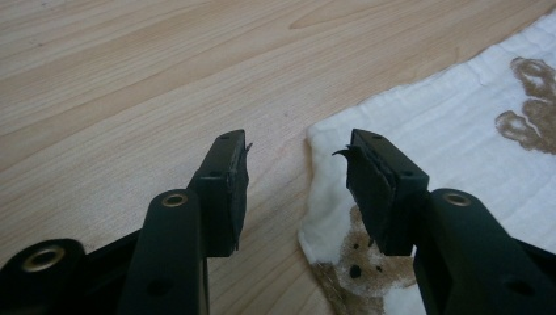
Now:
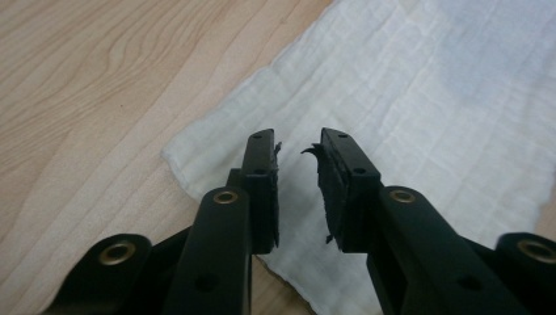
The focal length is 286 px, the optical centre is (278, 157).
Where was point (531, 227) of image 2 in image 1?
out of view
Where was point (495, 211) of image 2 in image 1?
out of view
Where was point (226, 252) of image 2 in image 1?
on the gripper
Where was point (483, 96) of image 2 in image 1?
out of view
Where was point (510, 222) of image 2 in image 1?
out of view
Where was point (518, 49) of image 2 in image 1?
out of view
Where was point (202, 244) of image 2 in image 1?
on the gripper
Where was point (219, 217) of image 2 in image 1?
on the gripper
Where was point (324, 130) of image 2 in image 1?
on the gripper
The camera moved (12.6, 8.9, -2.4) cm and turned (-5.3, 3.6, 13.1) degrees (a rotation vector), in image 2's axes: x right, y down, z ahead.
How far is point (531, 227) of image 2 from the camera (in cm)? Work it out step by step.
Same point in image 1: out of view, so can't triangulate
Depth by eye ~ 12.9 cm
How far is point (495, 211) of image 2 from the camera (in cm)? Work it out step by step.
Same point in image 1: out of view, so can't triangulate
Depth by eye ~ 13.1 cm
